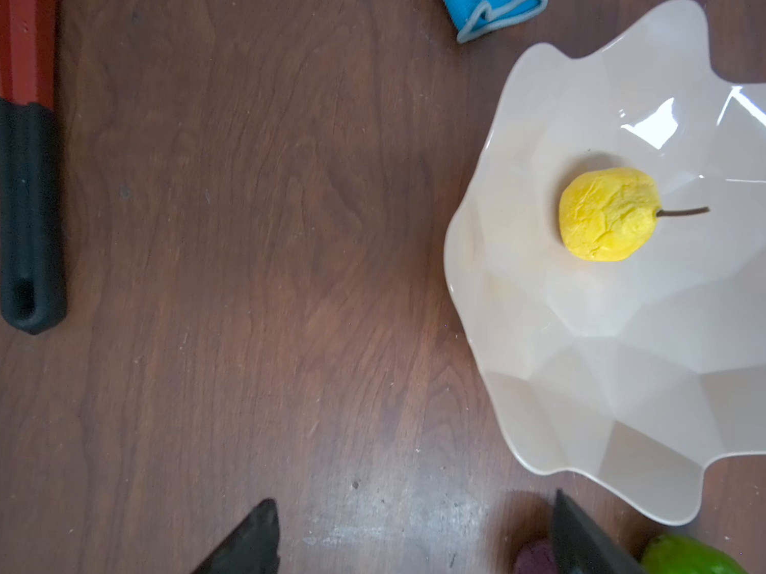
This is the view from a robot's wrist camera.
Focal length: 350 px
(1) Compared with the bowl near (651,381), which side is the red-and-black tool handle on in the image, left or right?
(A) left
(B) right
Solution: A
(2) Does the yellow fruit near (609,214) appear to the left or to the right of the red-and-black tool handle in the frame?
(A) left
(B) right
Solution: B
(3) Take the yellow fruit near (609,214) as the reference point: in the frame, is the bowl near (651,381) up or down from it?
(A) up
(B) down
Solution: B
(4) Vertically in the frame, which direction is the bowl near (651,381) from the red-and-black tool handle: down or up?
(A) up
(B) down
Solution: B
